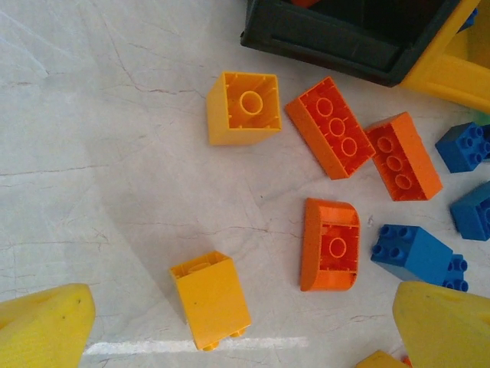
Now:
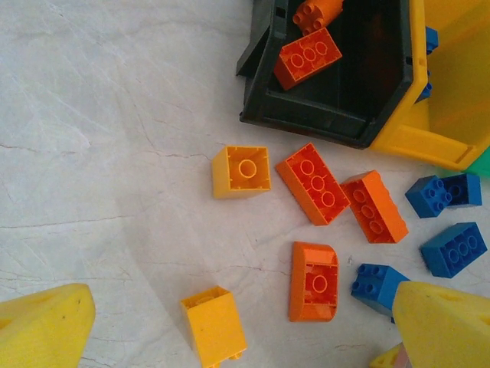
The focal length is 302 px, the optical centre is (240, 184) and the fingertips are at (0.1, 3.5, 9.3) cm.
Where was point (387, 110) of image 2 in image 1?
[427, 33]
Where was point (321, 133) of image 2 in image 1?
[342, 64]
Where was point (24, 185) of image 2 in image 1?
out of view
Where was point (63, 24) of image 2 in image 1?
out of view
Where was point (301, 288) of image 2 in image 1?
[316, 253]
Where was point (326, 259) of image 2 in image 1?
[345, 219]
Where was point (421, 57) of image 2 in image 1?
out of view
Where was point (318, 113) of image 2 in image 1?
[341, 35]
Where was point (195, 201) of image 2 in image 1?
[186, 148]
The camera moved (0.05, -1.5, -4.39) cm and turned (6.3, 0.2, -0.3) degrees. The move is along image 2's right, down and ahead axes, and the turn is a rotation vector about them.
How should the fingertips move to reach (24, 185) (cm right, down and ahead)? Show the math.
In image 1: out of view, so can't triangulate
Estimated depth ≈ 19.6 cm
Right of the camera ≈ -14.2 cm
Down from the camera ≈ 0.1 cm
From the fingertips = (right, down, depth) - fingertips = (-14.2, 0.1, 19.6) - (0.1, 3.5, 9.3) = (-14.3, -3.4, 10.3) cm
Between the fingers? no
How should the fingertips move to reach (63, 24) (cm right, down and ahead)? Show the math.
In image 1: out of view, so can't triangulate
Estimated depth ≈ 22.2 cm
Right of the camera ≈ -13.2 cm
Down from the camera ≈ -12.0 cm
From the fingertips = (right, down, depth) - fingertips = (-13.2, -12.0, 22.2) - (0.1, 3.5, 9.3) = (-13.3, -15.5, 12.9) cm
Between the fingers? no
